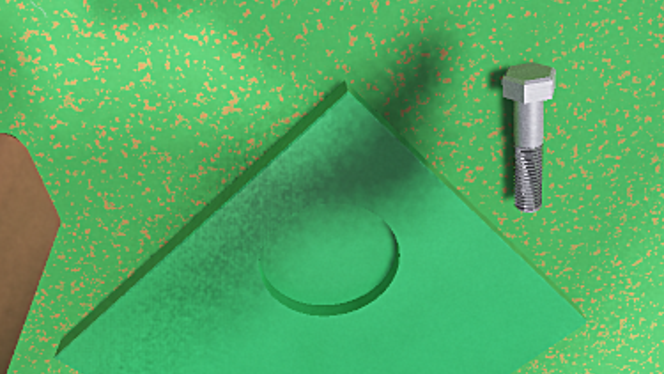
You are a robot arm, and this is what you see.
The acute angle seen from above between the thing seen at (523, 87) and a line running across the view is 82°.
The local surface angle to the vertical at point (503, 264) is 90°.
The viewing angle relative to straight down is 32°.
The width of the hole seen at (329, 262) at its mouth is 4.3 centimetres.
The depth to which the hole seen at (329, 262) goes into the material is 0.5 centimetres.
